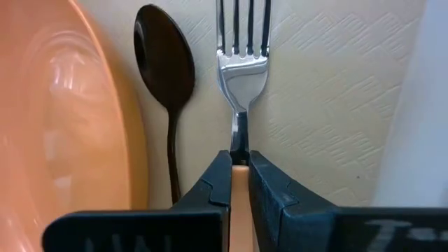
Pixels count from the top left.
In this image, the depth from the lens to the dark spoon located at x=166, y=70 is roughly 117mm.
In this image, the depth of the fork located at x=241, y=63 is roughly 102mm.
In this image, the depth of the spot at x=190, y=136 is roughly 120mm.
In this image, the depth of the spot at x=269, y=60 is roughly 98mm.
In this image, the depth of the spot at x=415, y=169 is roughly 78mm.
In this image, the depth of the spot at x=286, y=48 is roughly 96mm.
